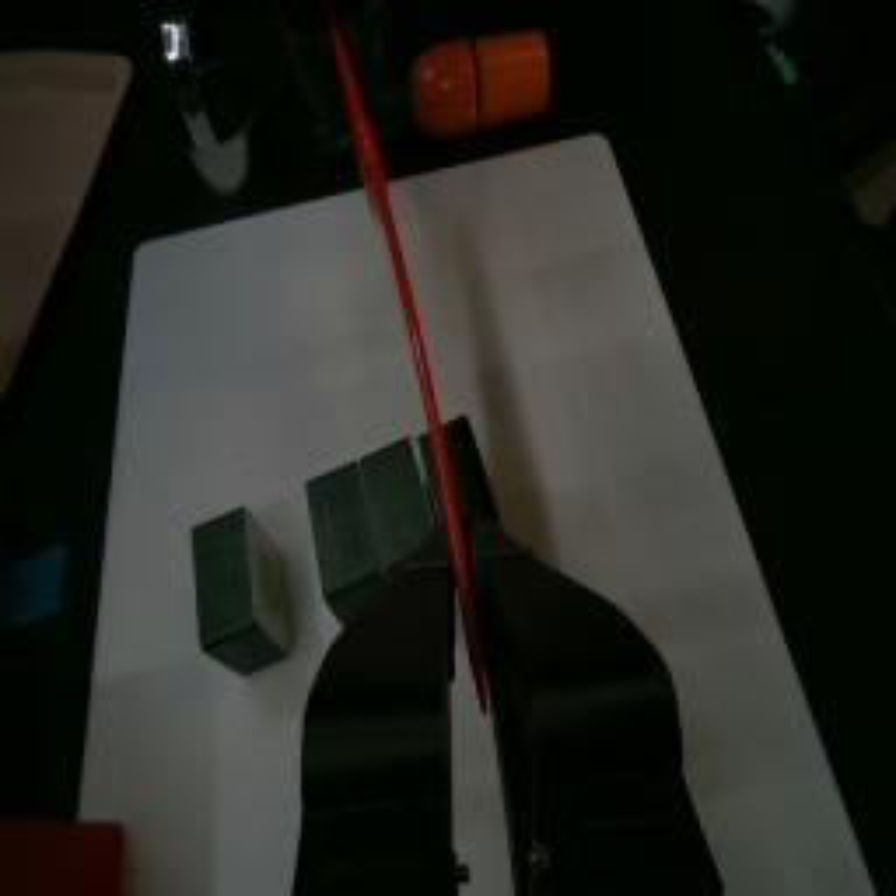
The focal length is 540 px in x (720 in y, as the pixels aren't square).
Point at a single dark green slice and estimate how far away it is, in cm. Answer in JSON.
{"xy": [239, 586], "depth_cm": 16.7}
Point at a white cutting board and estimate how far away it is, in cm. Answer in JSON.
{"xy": [649, 421], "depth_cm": 20.6}
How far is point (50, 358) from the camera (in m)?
0.241
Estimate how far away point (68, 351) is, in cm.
24.1
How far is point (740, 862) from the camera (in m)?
0.157
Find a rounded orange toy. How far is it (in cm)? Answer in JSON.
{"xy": [488, 71], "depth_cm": 24.2}
